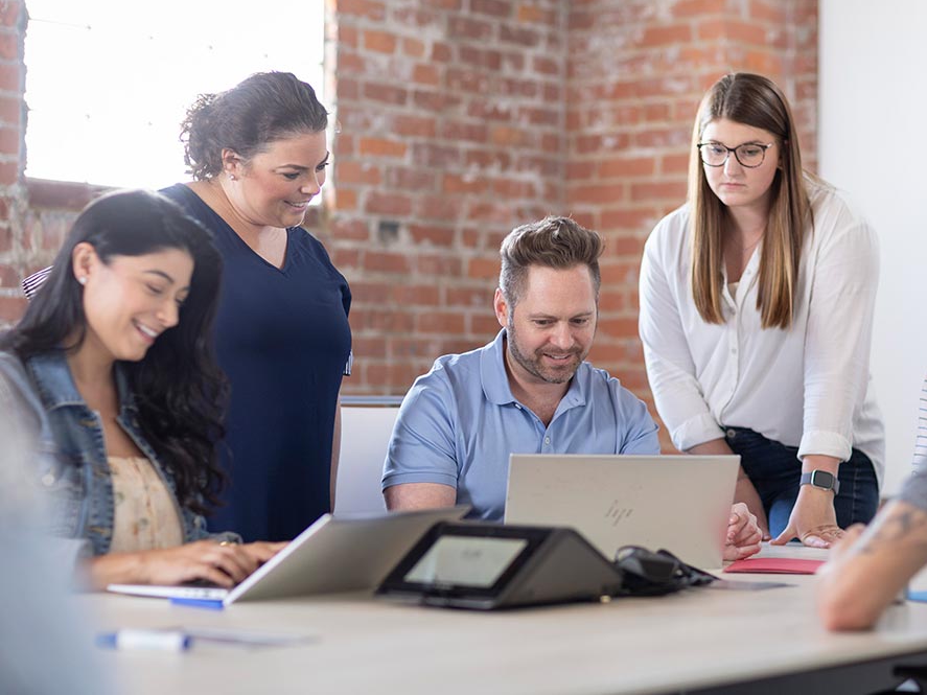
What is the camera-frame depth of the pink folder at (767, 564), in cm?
337.5
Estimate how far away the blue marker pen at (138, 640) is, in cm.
271.2
